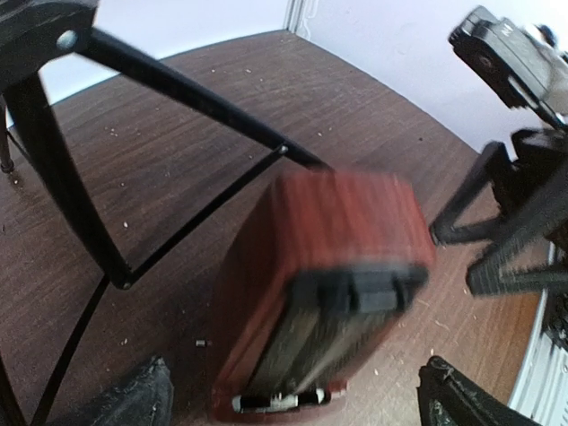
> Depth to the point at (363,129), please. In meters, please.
The depth is 0.422 m.
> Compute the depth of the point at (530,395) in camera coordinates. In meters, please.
I'd estimate 0.216 m.
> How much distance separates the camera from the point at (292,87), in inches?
The camera is 18.0 in from the point at (292,87).
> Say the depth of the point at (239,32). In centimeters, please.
I'd estimate 56.9 cm.
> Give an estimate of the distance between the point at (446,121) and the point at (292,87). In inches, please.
About 12.8 in, straight-line.
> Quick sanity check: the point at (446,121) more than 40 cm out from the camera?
yep
